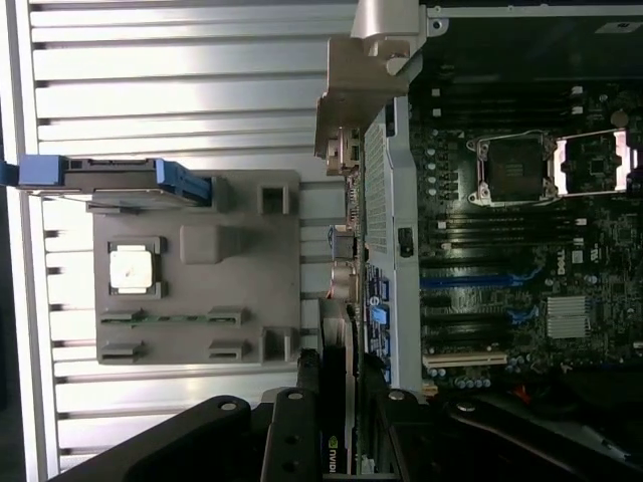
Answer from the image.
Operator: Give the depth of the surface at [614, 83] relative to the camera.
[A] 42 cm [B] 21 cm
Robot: A
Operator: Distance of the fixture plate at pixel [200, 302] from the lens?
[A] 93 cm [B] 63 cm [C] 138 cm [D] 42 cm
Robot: D
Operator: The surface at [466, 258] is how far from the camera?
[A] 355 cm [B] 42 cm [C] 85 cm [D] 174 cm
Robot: B
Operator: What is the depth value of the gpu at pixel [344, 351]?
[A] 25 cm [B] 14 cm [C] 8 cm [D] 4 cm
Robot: B
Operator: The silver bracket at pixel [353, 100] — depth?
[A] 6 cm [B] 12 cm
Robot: B
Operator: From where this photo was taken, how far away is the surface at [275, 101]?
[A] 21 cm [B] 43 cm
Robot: B
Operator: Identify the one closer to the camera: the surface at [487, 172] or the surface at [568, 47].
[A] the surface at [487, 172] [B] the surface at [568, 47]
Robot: B
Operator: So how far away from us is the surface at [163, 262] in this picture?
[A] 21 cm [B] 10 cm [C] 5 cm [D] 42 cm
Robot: D
